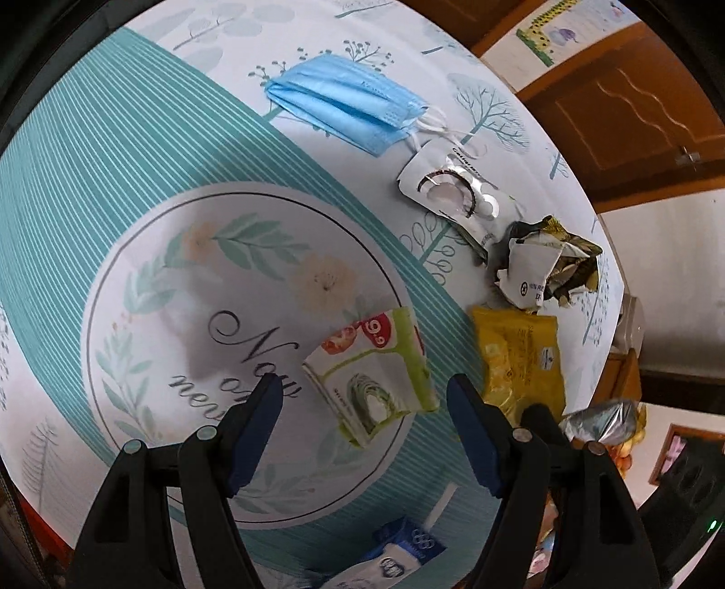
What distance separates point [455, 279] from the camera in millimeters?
146
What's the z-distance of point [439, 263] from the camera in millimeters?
143
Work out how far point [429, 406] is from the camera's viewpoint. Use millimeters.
139
